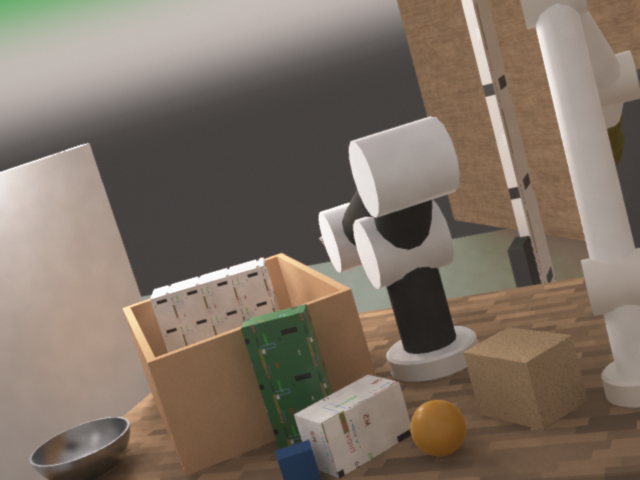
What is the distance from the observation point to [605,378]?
1117 mm

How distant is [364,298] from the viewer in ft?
16.939

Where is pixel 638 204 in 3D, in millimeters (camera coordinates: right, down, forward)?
(856, -95, 2488)

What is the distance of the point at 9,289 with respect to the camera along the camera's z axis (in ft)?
5.388

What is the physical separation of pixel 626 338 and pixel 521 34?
409.7 cm

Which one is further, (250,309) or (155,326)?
(155,326)

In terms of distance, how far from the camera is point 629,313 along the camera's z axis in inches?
42.43

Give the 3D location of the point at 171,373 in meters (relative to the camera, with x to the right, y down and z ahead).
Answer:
(-0.201, 0.181, 1.253)

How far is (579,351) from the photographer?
51.42 inches

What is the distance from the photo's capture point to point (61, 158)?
1833 mm

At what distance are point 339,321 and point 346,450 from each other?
226mm

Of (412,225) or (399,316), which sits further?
(399,316)

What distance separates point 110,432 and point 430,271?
0.556 meters

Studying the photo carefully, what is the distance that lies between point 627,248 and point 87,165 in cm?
118.5

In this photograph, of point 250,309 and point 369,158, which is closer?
point 369,158

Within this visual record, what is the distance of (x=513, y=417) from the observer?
3.749ft

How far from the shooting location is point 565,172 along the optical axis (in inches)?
196.19
